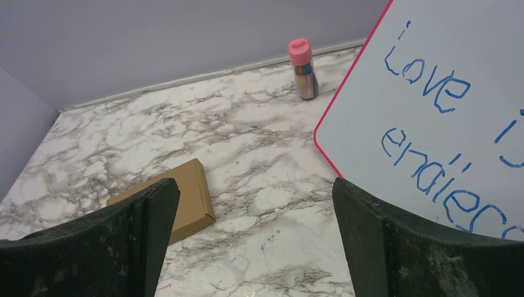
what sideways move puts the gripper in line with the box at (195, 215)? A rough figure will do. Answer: It comes to 11 cm left.
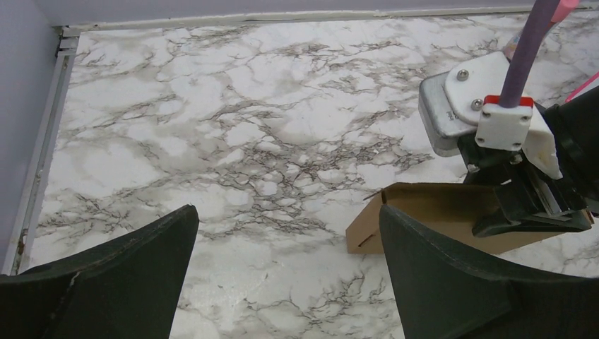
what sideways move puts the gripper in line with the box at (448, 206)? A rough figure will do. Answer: It comes to 13 cm right.
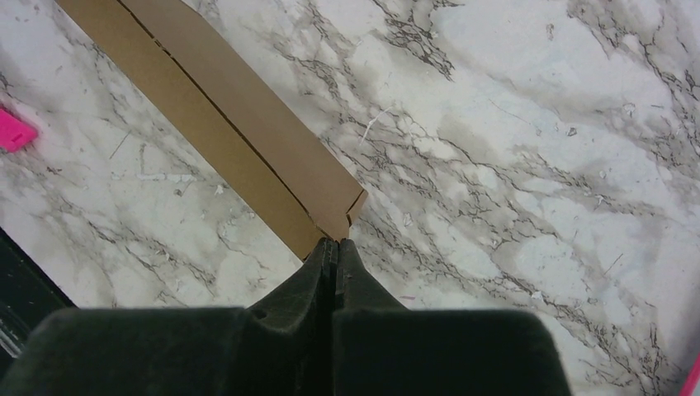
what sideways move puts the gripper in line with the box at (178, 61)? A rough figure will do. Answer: It comes to 7 cm left.
